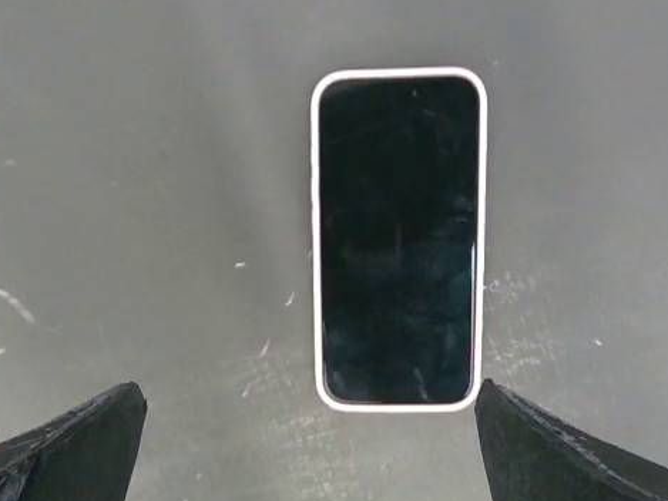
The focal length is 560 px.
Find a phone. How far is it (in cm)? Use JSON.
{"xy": [399, 133], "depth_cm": 24.5}
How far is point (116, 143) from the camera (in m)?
0.261
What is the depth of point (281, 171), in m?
0.259
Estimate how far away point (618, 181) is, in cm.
25.2
